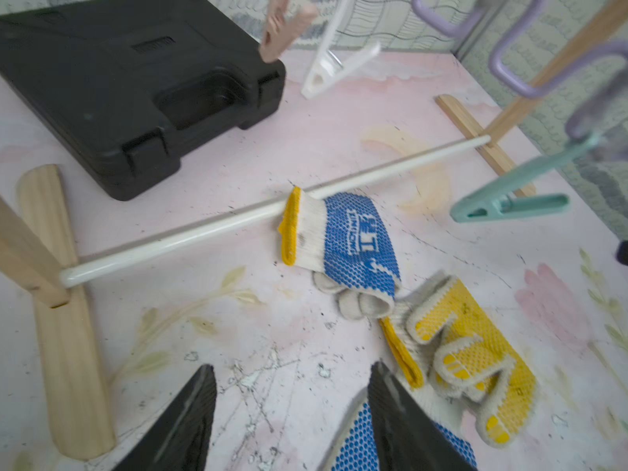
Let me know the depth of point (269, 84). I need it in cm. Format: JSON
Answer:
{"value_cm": 29.2}
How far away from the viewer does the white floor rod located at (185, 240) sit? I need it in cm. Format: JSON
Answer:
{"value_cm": 22.1}
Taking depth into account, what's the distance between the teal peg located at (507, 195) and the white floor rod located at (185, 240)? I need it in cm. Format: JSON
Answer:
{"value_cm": 23.8}
